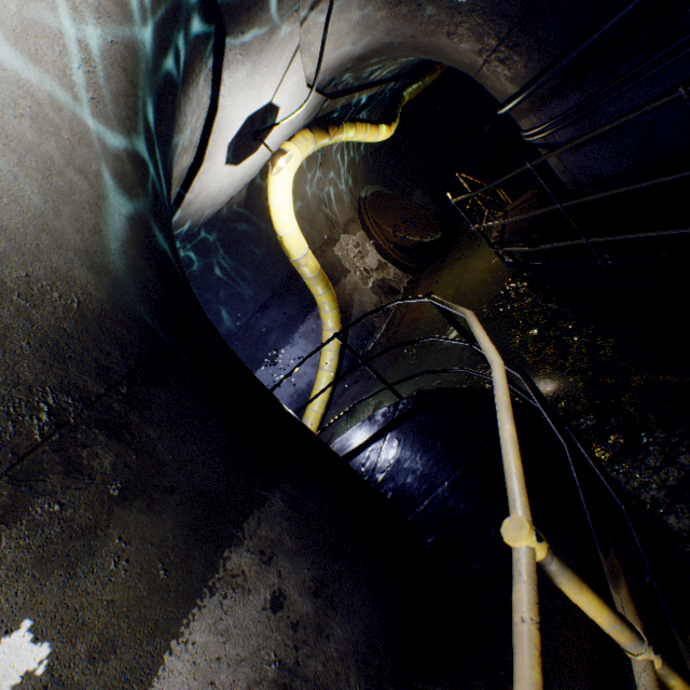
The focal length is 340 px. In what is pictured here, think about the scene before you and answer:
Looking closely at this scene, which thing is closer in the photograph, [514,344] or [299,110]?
[299,110]

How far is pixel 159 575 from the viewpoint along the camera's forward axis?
142 centimetres

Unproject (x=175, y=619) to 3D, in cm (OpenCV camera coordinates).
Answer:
(-69, 111, 140)

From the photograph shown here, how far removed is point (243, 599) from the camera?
1585 mm

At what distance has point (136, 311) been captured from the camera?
1.78 m

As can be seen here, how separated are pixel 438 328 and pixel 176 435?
22.1 feet

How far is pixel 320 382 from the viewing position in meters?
7.66

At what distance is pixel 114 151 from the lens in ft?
6.11

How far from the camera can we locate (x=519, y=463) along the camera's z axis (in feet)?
3.06

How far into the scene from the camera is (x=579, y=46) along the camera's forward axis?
330 cm

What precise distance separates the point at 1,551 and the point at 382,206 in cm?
1108

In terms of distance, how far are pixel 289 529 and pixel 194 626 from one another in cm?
58

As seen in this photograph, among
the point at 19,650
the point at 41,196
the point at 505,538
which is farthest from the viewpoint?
the point at 41,196

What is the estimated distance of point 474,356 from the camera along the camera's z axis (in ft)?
19.5

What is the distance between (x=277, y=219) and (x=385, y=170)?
7.75m

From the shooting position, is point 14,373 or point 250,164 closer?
point 14,373

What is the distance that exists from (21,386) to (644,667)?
6.88 feet

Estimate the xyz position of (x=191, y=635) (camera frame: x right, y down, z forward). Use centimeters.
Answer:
(-63, 119, 141)

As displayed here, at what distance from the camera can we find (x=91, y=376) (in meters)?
1.50

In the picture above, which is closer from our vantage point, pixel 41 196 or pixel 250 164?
pixel 41 196

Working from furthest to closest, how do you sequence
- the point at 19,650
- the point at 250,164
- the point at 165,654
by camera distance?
the point at 250,164
the point at 165,654
the point at 19,650

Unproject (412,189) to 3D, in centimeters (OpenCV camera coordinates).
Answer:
(255, -589, 1305)

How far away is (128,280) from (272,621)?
71.7 inches
